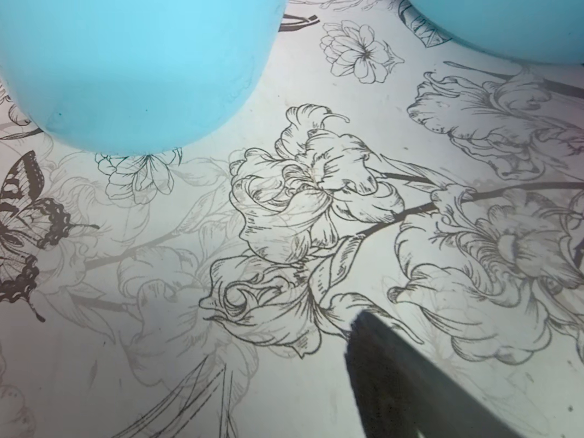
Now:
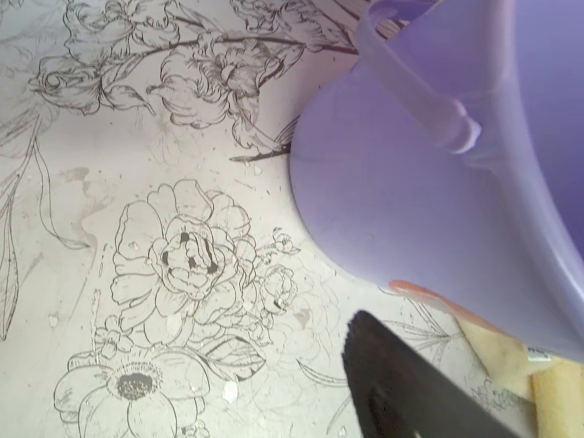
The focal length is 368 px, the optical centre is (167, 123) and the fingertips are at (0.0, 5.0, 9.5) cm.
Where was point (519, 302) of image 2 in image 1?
out of view
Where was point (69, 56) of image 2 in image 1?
[251, 254]
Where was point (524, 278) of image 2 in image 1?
out of view
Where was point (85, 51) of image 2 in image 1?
[273, 243]
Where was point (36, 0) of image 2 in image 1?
[190, 180]
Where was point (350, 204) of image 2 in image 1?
out of view
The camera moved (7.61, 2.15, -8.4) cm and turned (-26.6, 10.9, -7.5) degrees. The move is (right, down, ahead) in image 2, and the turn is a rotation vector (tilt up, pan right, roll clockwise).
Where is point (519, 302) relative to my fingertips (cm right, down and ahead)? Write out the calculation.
Same point in image 1: out of view, so can't triangulate
Depth by eye ~ 13.6 cm
Right of the camera ~ 13.1 cm
Down from the camera ~ 6.2 cm
Offset = (right, down, depth) - fingertips = (13.1, 6.2, 13.6) - (0.0, 5.0, 9.5) = (13.1, 1.2, 4.1) cm
Between the fingers? no
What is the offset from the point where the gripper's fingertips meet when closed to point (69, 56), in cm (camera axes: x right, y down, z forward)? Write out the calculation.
Same point in image 1: (251, 254)
Lens distortion: small
Corrected for the turn = (251, 254) rotated by (26.6, -10.9, 7.5) degrees = (171, 81)
Disparity in x = 171 - 69 = 102 px
Pixels from centre = 171 - 167 = 4 px
Depth = (focal length * move right - pixels from centre * move ahead) / disparity = (368 * 7.61 - 4 * (-8.4)) / 102 = (2800.48 - (-33.6)) / 102 = 2834.08 / 102 = 27.8 cm
Right of the camera ~ -7.4 cm
Down from the camera ~ -4.7 cm
Offset = (right, down, depth) - fingertips = (-7.4, -4.7, 27.8) - (0.0, 5.0, 9.5) = (-7.4, -9.7, 18.3) cm
Between the fingers? no
